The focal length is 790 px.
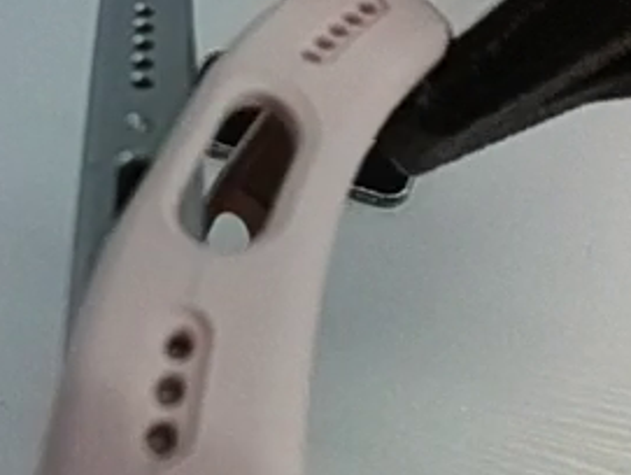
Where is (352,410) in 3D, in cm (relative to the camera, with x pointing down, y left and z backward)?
(8.3, -1.9, -37.8)

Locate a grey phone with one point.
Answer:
(124,101)

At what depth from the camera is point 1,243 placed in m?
0.420

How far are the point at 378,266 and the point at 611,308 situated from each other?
0.429 feet

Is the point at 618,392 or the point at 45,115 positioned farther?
the point at 45,115

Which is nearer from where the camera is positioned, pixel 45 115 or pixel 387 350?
pixel 387 350

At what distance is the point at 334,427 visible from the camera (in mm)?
372

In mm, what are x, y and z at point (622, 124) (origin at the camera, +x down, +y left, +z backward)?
(-68, -202, -490)

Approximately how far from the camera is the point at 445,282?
1.379 ft

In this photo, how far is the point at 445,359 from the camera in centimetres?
39.5

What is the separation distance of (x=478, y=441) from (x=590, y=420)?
0.060 metres

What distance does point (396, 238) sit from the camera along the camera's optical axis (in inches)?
17.13

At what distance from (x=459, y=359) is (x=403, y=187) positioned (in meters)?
0.106

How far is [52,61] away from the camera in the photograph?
505mm

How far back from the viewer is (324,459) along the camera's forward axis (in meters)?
0.362

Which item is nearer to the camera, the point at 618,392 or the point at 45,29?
the point at 618,392

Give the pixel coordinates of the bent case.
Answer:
[210, 369]

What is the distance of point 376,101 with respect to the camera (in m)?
0.083

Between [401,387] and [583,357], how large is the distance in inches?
3.86
